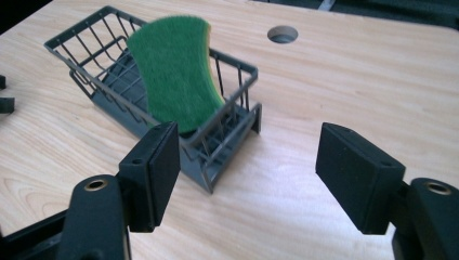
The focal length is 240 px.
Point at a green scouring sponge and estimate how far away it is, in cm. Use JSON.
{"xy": [168, 46], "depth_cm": 20.4}
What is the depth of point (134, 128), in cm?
29.1
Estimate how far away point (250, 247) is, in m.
0.219
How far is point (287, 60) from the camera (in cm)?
35.1
